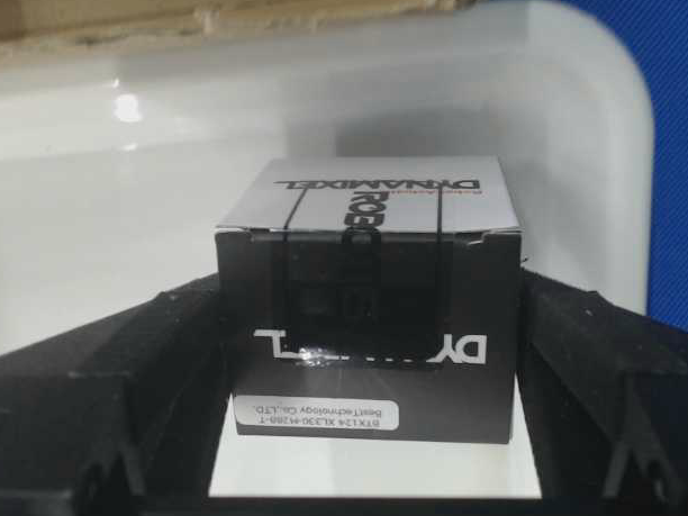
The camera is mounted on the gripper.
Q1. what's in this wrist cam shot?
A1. A small black and white Dynamixel box sits upside down to the camera between two dark gripper fingers, over a glossy white tray.

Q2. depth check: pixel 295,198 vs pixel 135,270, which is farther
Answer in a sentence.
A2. Pixel 135,270 is further away.

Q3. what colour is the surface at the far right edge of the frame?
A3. blue

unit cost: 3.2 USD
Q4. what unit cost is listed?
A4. 3.2 USD

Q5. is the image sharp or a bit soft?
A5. a bit soft and grainy

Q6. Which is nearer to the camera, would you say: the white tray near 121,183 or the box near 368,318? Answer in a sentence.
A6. The box is closer.

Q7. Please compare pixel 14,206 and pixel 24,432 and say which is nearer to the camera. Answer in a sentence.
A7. Pixel 24,432 sits closer.

